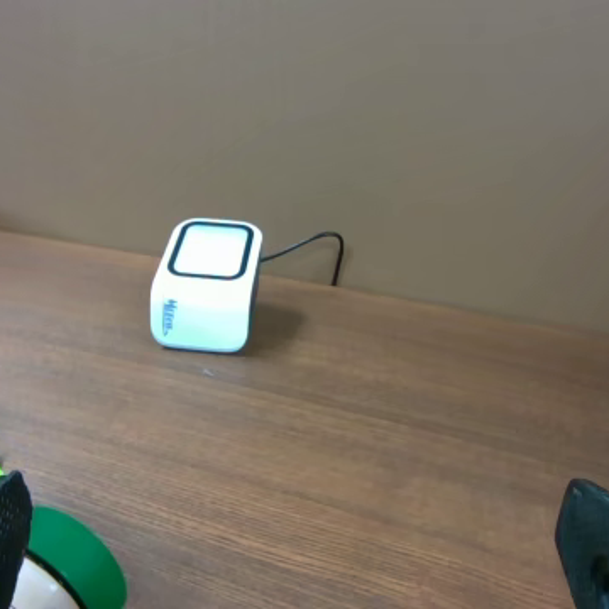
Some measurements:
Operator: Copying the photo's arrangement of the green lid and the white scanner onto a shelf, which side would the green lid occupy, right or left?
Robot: left
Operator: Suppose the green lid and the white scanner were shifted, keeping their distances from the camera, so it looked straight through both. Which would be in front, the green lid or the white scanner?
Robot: the green lid
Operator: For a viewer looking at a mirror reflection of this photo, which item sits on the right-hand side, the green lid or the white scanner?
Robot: the green lid
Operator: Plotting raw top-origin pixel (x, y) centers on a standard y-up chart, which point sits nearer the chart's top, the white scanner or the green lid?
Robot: the green lid
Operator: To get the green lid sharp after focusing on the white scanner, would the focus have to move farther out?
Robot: no
